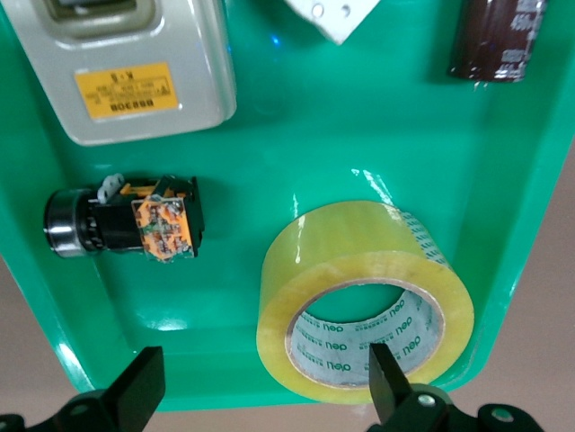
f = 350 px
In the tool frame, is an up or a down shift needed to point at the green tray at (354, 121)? Up
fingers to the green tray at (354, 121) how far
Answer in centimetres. ~11.8 centimetres
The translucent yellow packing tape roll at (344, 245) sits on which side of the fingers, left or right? Right
